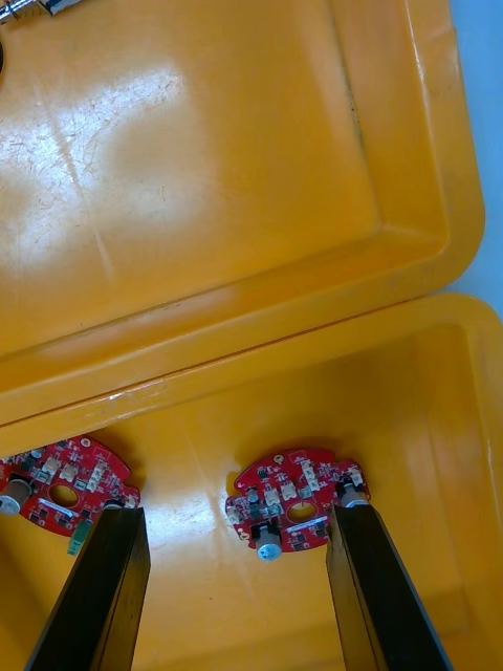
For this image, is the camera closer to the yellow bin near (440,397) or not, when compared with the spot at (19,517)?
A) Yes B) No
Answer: A) Yes
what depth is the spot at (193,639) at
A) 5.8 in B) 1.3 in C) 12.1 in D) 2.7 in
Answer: C) 12.1 in
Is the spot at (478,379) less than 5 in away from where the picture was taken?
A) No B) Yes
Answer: A) No
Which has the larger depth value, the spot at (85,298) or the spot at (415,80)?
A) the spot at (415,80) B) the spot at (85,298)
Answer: B) the spot at (85,298)
